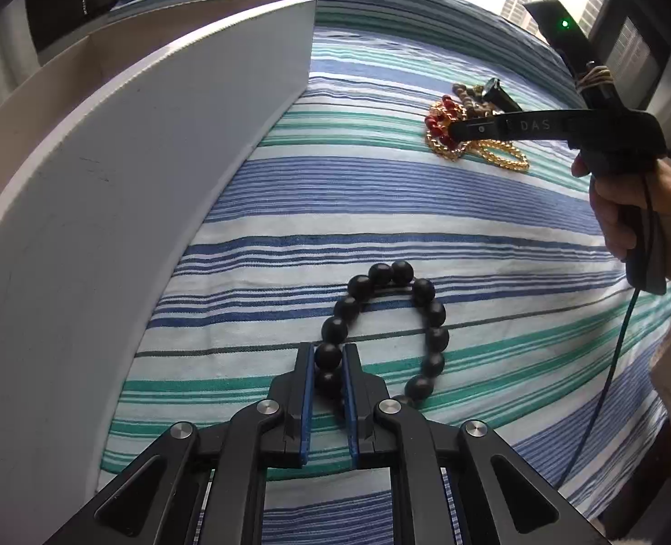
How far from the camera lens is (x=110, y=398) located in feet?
0.298

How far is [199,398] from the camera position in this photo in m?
0.108

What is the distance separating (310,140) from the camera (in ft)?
0.636

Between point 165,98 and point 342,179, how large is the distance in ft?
0.399

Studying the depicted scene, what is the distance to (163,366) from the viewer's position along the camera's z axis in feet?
0.363

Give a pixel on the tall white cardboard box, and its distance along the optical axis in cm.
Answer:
(100, 208), 6.9 cm

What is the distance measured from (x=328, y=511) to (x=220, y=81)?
0.209 m

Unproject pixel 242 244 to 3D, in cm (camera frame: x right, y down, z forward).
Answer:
(-5.0, -1.5, 14.6)

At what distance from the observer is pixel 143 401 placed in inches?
3.96

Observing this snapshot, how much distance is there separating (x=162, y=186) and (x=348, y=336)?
110mm

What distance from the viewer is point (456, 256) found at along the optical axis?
16.4 centimetres

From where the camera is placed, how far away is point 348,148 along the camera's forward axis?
7.67 inches

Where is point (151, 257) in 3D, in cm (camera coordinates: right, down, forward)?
(-8.5, -0.8, 11.0)

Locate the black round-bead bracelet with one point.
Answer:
[387,331]

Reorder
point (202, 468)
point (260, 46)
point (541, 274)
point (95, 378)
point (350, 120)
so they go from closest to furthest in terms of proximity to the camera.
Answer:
point (202, 468) < point (95, 378) < point (260, 46) < point (541, 274) < point (350, 120)

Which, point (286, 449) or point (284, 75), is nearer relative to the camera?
point (286, 449)

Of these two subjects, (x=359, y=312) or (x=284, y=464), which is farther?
(x=359, y=312)

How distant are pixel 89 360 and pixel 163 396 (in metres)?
0.041

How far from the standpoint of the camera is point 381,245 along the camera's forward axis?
0.521 ft
